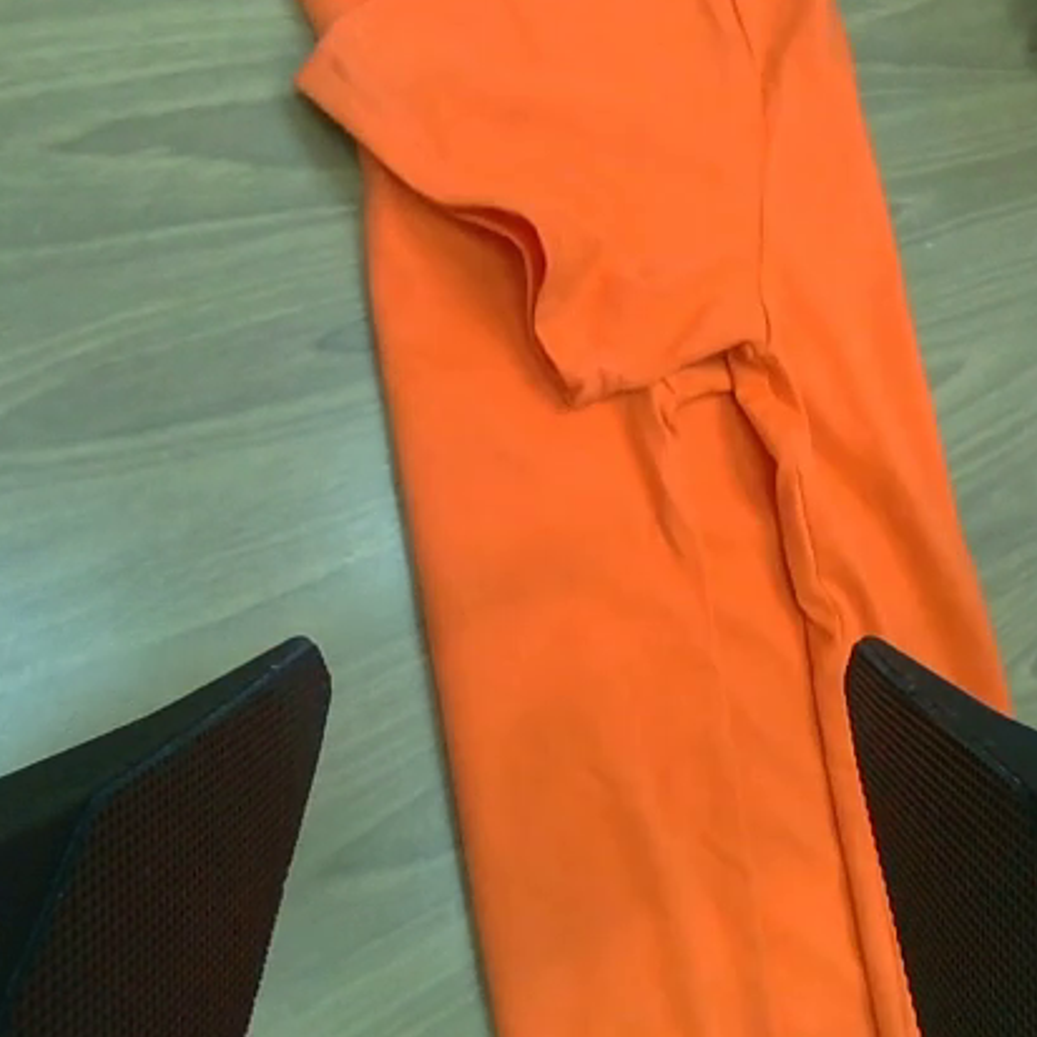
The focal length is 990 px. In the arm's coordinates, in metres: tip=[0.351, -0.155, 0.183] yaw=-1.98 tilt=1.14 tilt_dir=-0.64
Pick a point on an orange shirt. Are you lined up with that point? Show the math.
Orange shirt: at (674, 475)
Where the gripper would land if lowered vertically: (358, 703)
Gap right in the picture ≈ 0.103 m
Gap up in the picture ≈ 0.081 m
Picture right, in the arm's axes = (cos(yaw), sin(yaw)) = (cos(-1.98), sin(-1.98)) = (-0.398, -0.917)
Picture up, in the arm's axes = (-sin(yaw), cos(yaw)) = (0.917, -0.398)
Move = gap right × picture right + gap up × picture up = 0.103 × (-0.398, -0.917) + 0.081 × (0.917, -0.398) = (0.033, -0.127) m
New position = tip + move = (0.351, -0.155) + (0.033, -0.127) = (0.384, -0.282) m
Length of the move = √(0.033² + (-0.127)²) = 0.131 m
Lined up (within 0.02 m)? 0.131 ≥ 0.02, so no
